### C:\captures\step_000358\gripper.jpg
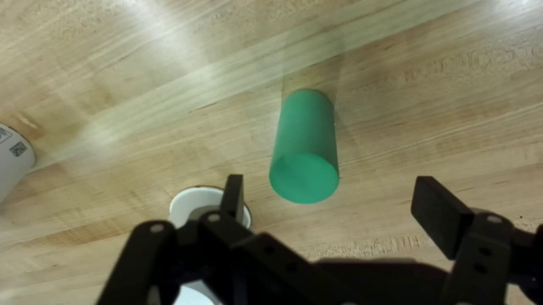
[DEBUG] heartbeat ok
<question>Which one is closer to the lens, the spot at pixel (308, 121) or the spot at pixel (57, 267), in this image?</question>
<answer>The spot at pixel (308, 121).</answer>
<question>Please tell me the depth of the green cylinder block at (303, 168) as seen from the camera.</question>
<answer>~16.0 cm.</answer>
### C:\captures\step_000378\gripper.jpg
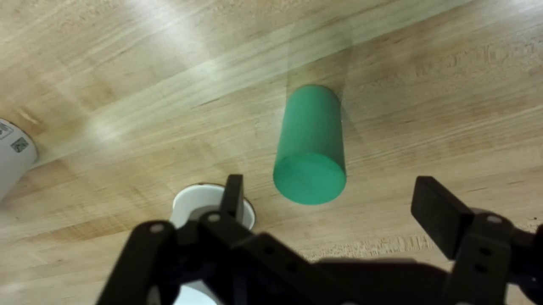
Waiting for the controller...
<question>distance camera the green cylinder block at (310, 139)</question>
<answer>~15.7 cm.</answer>
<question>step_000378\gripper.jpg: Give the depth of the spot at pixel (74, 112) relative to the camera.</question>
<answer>~26.2 cm.</answer>
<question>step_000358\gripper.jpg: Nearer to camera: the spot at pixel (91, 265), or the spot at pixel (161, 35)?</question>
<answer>The spot at pixel (161, 35).</answer>
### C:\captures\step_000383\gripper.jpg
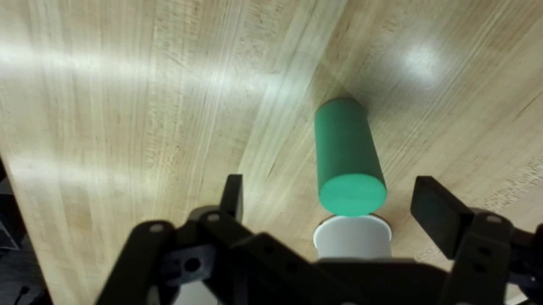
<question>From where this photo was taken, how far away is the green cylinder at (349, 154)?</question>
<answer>~17.4 cm.</answer>
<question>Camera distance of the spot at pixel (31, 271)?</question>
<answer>~233.8 cm.</answer>
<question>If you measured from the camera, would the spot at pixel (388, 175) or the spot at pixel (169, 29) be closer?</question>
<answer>The spot at pixel (169, 29).</answer>
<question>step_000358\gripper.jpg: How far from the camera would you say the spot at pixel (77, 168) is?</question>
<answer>~30.4 cm.</answer>
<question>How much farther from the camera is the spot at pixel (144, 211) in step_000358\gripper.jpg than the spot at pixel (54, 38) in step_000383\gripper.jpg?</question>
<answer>11.3 cm.</answer>
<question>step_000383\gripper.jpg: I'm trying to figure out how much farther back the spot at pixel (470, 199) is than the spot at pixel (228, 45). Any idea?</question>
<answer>~7.3 cm.</answer>
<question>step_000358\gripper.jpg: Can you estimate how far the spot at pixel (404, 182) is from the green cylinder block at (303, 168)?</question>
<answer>~14.1 cm.</answer>
